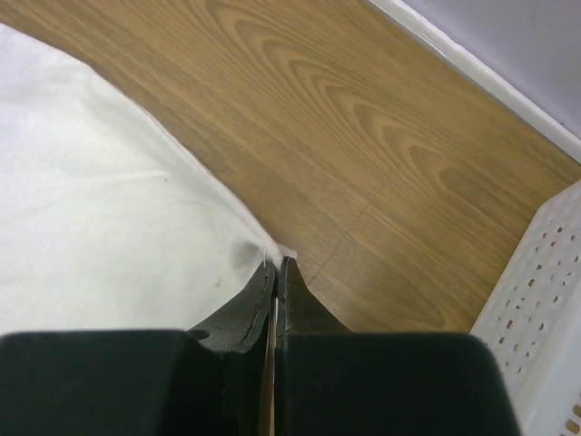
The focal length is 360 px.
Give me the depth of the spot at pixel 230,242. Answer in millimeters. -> about 194 mm
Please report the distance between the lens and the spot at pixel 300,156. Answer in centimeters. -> about 20.9 cm
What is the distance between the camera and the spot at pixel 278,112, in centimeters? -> about 21.0 cm
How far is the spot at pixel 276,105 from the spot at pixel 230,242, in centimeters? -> about 8.5 cm
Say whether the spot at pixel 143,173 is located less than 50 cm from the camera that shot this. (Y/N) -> Y
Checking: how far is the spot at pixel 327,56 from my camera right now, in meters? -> about 0.218 m
